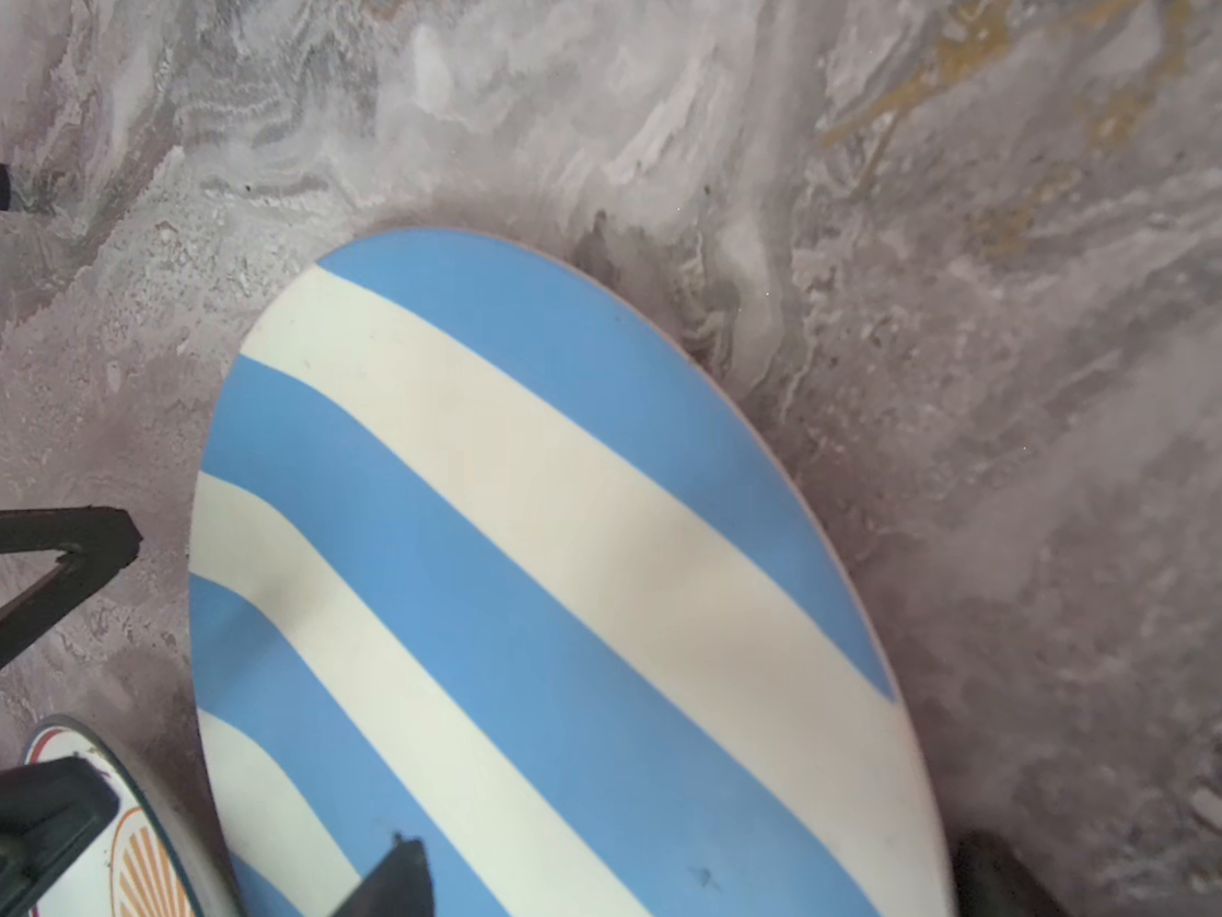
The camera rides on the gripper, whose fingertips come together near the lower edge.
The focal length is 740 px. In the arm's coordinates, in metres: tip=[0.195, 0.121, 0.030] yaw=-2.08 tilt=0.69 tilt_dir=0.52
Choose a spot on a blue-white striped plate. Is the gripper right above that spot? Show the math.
Blue-white striped plate: at (542, 656)
Spot straight below the gripper: (738, 823)
Gap right in the picture ~ -0.040 m
Gap up in the picture ~ 0.014 m
Picture right, in the arm's axes = (cos(yaw), sin(yaw)) = (cos(-2.08), sin(-2.08)) = (-0.487, -0.873)
Picture up, in the arm's axes = (-sin(yaw), cos(yaw)) = (0.873, -0.487)
Move = gap right * picture right + gap up * picture up = -0.040 * (-0.487, -0.873) + 0.014 * (0.873, -0.487) = (0.032, 0.028) m
Target = tip + move = (0.195, 0.121) + (0.032, 0.028) = (0.227, 0.149) m
Distance to move = sqrt(0.032**2 + 0.028**2) = 0.043 m
Lined up (within 0.02 m)? 0.043 >= 0.02, so no
